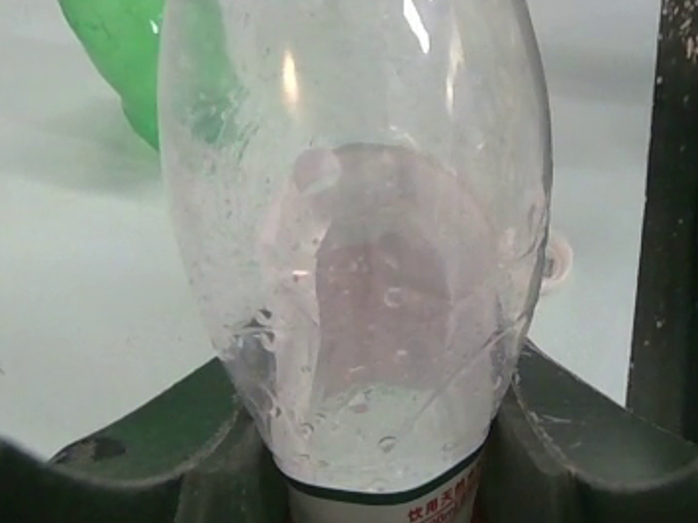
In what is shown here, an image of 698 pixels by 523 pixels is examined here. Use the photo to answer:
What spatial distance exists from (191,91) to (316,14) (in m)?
0.016

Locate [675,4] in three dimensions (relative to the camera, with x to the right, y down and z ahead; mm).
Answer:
(195, -153, 435)

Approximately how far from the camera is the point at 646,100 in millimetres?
395

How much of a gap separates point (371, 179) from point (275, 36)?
0.017 m

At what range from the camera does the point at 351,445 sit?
0.089 metres

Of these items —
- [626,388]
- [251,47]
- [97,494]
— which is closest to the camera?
[97,494]

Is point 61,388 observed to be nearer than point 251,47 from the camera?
No

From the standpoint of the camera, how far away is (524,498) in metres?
0.084

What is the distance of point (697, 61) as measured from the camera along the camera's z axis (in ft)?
1.366

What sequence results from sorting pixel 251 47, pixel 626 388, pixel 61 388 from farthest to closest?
pixel 61 388, pixel 626 388, pixel 251 47

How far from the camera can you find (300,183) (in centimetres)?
7.7

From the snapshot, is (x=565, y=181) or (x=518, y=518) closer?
(x=518, y=518)

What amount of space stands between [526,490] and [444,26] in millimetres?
50

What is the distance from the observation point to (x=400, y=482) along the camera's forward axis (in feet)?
0.301

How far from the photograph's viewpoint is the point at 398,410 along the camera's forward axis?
3.42 inches

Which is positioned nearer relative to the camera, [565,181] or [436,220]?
[436,220]

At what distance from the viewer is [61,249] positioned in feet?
1.312

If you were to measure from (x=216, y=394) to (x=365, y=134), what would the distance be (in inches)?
1.60

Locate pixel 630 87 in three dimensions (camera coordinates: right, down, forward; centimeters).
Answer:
(15.2, -9.4, 40.1)

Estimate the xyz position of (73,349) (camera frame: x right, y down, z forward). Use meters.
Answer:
(-0.129, 0.041, 0.372)

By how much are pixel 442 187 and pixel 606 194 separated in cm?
31.7

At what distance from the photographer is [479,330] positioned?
8.6cm
